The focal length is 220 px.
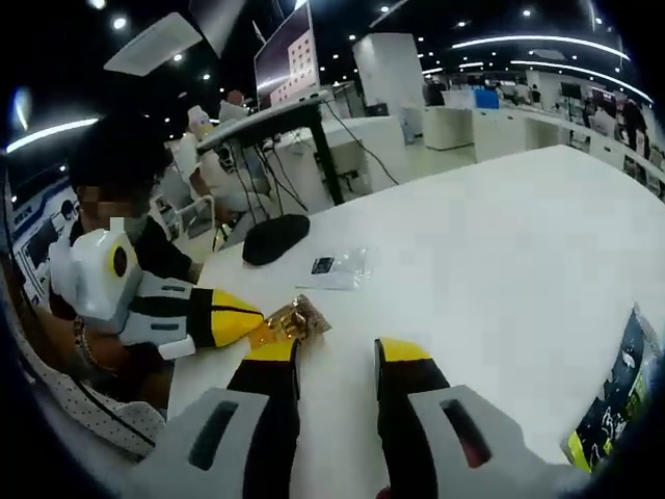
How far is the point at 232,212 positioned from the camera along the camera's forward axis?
1419 millimetres

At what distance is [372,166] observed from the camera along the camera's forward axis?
5.958 feet

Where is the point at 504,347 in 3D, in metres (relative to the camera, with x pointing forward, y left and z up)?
(0.107, -0.117, -0.071)

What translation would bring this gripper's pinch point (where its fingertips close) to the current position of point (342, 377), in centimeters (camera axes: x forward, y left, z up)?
(0.3, 0.7, -3.5)

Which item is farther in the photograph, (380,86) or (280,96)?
(380,86)

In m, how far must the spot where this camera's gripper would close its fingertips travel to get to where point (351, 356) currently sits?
0.029

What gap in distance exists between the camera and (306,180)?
1691mm

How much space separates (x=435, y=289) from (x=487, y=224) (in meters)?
0.124

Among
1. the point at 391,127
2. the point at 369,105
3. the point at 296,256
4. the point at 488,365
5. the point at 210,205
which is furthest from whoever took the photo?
the point at 369,105

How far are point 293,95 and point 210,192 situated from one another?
110.5cm

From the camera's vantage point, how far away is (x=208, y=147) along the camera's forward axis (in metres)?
0.286

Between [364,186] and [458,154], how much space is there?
6.409 feet

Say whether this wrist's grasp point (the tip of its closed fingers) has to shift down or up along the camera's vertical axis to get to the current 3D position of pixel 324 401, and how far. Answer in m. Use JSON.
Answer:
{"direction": "down", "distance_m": 0.048}

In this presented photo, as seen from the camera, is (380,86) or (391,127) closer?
(391,127)

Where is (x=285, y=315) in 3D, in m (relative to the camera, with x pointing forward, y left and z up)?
(0.186, 0.046, -0.063)

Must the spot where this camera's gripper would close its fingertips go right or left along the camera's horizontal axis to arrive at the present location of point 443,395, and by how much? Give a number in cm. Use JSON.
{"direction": "right", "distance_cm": 2.5}

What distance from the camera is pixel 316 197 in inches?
69.88

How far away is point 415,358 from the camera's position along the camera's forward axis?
0.284 feet

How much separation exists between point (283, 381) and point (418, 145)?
14.193 ft

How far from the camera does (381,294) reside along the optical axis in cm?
18.3

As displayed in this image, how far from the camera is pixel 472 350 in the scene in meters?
0.116

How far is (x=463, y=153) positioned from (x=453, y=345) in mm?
3566

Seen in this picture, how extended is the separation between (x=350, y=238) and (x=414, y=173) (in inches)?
100.70

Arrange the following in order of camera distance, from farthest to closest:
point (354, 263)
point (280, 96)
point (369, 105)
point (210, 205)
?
1. point (369, 105)
2. point (210, 205)
3. point (280, 96)
4. point (354, 263)

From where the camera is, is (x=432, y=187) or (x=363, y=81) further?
(x=363, y=81)

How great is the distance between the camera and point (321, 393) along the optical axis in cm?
12.3

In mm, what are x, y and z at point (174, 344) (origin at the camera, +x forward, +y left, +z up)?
(121, 124, -76)
